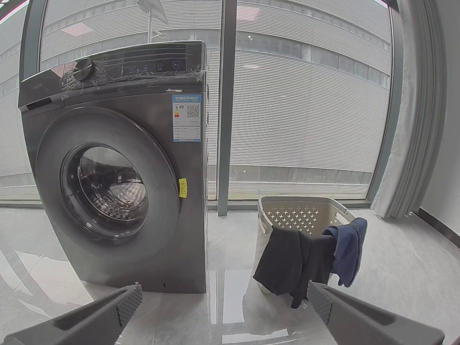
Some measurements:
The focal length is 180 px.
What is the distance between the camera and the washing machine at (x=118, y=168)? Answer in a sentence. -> That's 0.476 m.
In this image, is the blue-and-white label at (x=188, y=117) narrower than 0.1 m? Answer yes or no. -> yes
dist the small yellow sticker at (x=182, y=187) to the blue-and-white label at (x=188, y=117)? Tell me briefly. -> Somewhere around 0.178 m.
